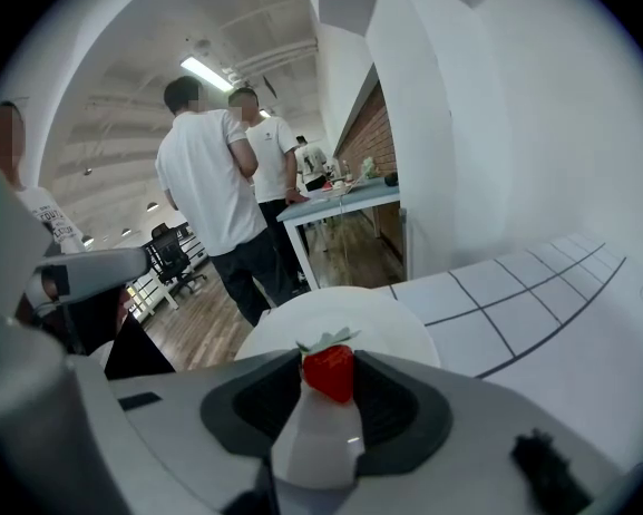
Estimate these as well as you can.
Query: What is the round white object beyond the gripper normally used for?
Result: It is normally used for serving or holding food.
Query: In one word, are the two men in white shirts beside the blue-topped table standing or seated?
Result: Standing
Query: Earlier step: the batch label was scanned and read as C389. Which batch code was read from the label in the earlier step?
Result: The batch code read from the label was C389.
Query: The red strawberry at column 330, row 371 — depth, in m? A rough figure will do. Format: JSON
Result: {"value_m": 0.09}
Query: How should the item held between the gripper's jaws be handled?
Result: It should be held with light pressure so that its soft flesh is not bruised.
